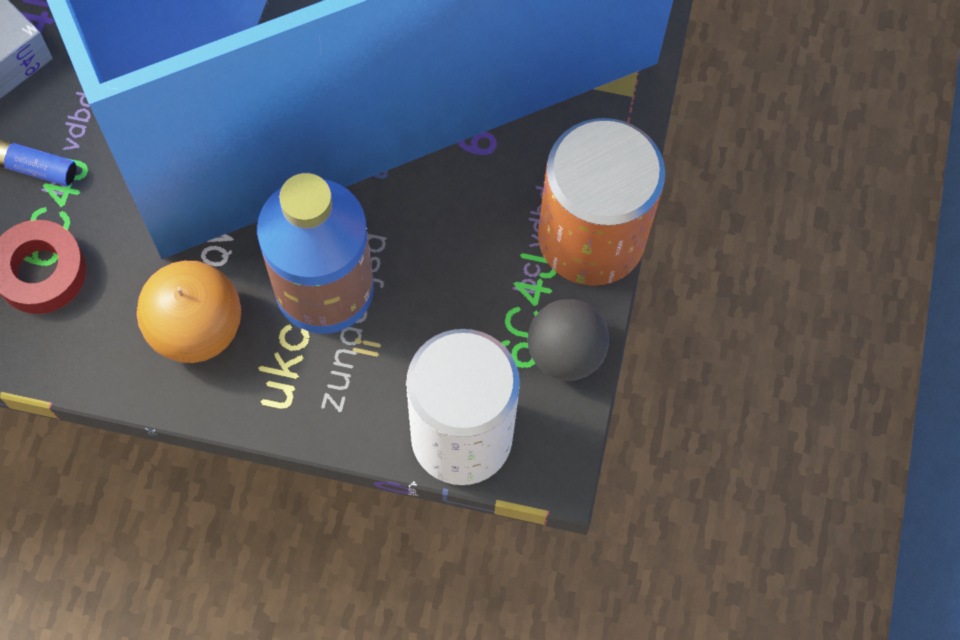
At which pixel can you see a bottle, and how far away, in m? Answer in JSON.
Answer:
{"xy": [317, 253], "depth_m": 0.912}

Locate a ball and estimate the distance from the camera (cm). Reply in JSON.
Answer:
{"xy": [568, 339], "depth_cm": 96.2}

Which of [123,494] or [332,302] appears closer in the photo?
[332,302]

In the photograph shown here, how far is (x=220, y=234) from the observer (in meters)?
1.037

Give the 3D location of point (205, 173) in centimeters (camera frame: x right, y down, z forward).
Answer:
(-17.3, -9.2, 95.1)

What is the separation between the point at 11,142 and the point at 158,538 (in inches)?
26.03

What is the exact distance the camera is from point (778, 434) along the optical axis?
166.9cm

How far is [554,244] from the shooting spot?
0.994 m

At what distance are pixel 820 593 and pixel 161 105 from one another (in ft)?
3.329

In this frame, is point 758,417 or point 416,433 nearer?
point 416,433

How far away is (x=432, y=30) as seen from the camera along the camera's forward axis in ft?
2.997

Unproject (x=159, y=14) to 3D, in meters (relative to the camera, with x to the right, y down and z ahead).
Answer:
(-0.233, -0.222, 1.096)

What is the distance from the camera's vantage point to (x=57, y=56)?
1086 mm

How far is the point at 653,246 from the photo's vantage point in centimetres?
174.6

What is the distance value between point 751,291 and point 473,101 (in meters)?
0.783

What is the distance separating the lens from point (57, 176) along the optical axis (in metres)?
1.036

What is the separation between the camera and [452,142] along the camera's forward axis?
106.4 cm

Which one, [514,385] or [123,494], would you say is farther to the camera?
[123,494]

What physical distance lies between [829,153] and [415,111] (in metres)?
0.918
